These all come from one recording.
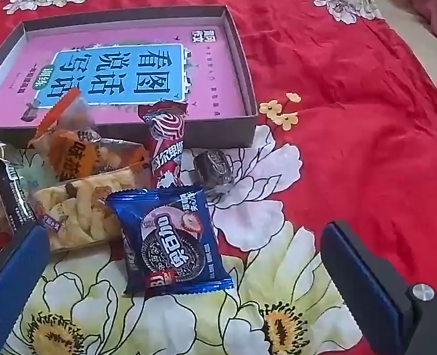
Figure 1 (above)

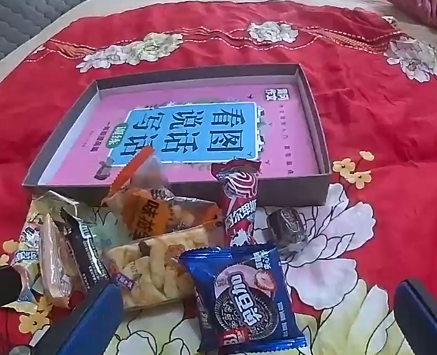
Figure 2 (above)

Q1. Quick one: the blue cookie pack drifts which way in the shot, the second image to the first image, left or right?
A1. left

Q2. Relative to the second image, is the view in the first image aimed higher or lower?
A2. lower

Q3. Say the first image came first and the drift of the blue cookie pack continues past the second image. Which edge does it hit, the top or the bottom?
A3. the bottom

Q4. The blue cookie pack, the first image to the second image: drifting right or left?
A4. right

